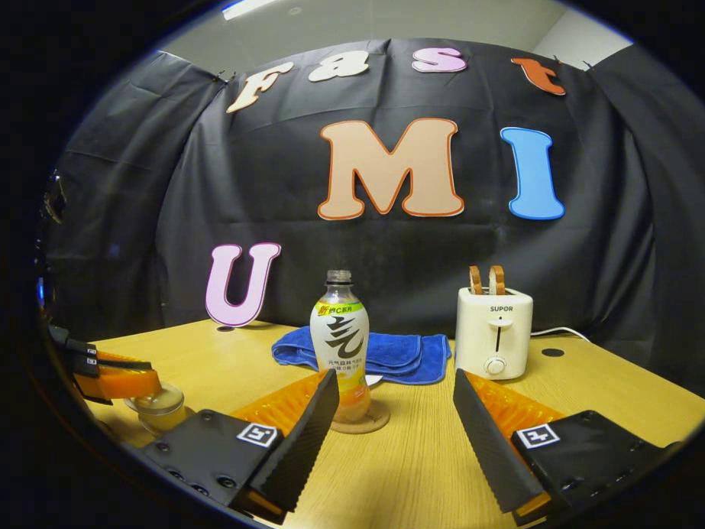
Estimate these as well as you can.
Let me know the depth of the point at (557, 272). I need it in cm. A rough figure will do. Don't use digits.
forty-two centimetres
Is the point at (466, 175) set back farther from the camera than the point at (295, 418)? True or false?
true
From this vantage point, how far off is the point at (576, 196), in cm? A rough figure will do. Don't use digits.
thirty-eight centimetres
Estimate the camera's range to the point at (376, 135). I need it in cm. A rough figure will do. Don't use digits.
fifty-five centimetres
